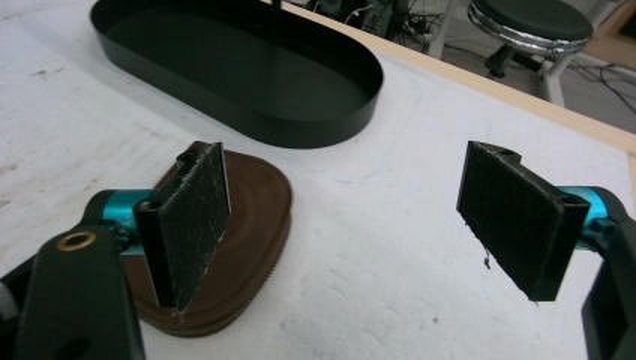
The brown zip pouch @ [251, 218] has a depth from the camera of 18.4 centimetres.
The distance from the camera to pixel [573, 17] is 83.6 centimetres.
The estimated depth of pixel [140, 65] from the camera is 27.7 centimetres.
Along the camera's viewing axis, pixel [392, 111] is 30.6 centimetres out.
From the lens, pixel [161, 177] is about 22.5 centimetres away.
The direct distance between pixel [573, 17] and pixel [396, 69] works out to 80.8 centimetres.
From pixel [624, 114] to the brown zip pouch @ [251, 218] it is 210.7 centimetres.
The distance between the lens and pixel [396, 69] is 35.7 centimetres.
